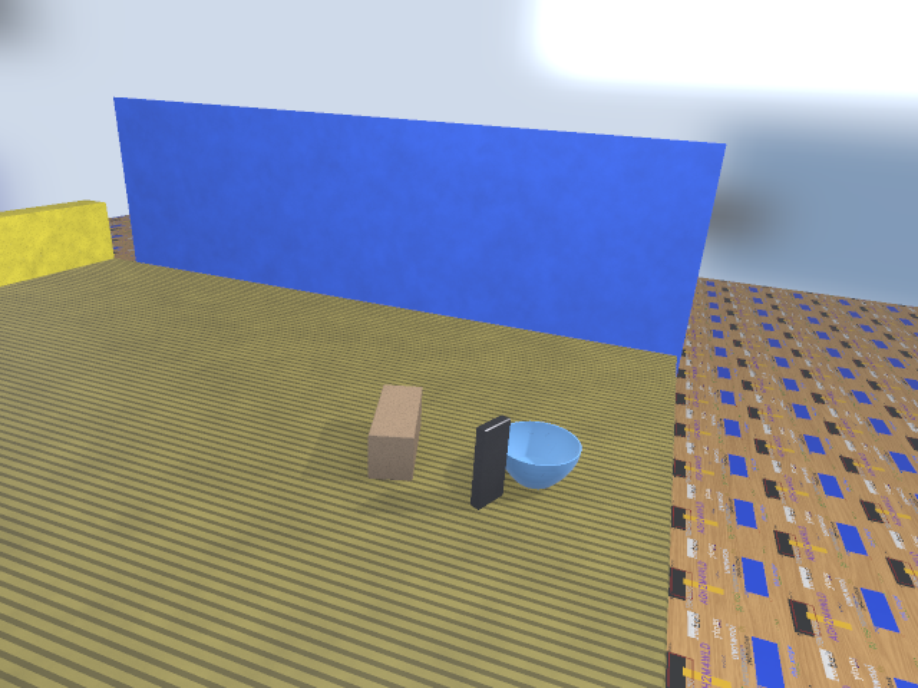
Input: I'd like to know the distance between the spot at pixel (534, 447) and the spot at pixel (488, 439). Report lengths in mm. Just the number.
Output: 124
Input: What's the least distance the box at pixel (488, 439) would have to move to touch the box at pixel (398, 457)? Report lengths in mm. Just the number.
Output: 67
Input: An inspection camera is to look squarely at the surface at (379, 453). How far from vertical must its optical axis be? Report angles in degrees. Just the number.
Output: 90
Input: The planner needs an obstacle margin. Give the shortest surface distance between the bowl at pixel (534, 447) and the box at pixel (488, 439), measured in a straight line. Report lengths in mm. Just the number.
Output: 6
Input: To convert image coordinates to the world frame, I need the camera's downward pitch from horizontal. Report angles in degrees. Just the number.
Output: 22
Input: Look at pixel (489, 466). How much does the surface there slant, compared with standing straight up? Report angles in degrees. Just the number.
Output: 0
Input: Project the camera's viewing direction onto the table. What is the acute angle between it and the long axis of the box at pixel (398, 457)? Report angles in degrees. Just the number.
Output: 0
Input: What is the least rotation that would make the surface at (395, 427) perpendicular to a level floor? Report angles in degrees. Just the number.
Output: 90
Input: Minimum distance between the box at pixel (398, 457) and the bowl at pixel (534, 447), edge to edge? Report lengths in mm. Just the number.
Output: 82
